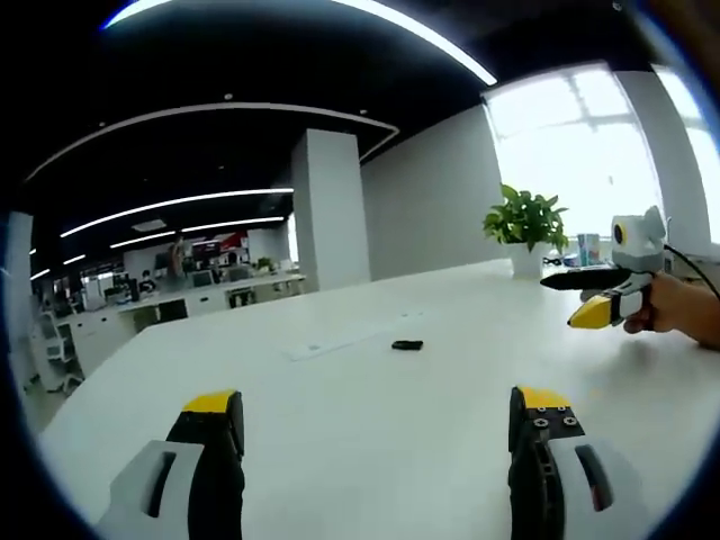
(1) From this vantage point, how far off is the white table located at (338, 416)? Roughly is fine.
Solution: 0.18 metres.
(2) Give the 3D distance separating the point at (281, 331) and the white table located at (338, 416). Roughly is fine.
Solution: 0.29 metres.
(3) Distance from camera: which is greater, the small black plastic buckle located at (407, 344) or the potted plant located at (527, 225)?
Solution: The potted plant.
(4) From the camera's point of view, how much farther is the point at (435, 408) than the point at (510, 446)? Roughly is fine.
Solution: 0.11 metres.
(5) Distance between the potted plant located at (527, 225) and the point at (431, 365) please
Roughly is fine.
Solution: 0.74 metres.
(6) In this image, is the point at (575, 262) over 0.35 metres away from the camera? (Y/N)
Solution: Y.
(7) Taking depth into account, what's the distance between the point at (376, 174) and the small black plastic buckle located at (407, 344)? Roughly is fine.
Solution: 3.56 metres.
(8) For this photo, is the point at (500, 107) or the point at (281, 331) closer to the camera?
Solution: The point at (281, 331).
